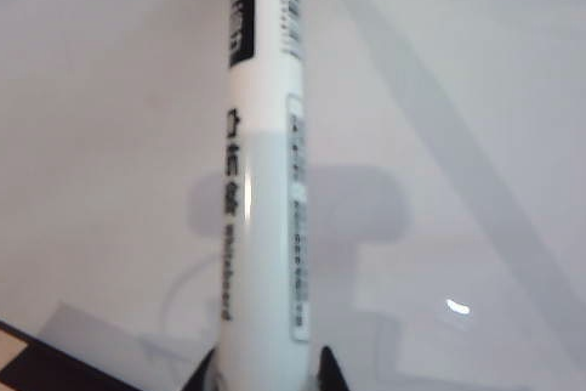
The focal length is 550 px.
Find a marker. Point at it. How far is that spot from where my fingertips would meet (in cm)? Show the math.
Where the fingertips would meet: pixel (273, 360), depth ≈ 9.6 cm
Marker: pixel (262, 358), depth ≈ 8.8 cm
Forward = object depth - fingertip depth = 8.8 - 9.6 = -0.8 cm
Right of the fingertips ≈ -0.1 cm
Down from the fingertips ≈ -0.3 cm
Total distance = √(forward² + right² + down²) = √((-0.8)² + (-0.1)² + (-0.3)²) = 0.9 cm
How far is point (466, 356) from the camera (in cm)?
22.1
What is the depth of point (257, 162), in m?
0.10
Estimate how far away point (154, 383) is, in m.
0.39
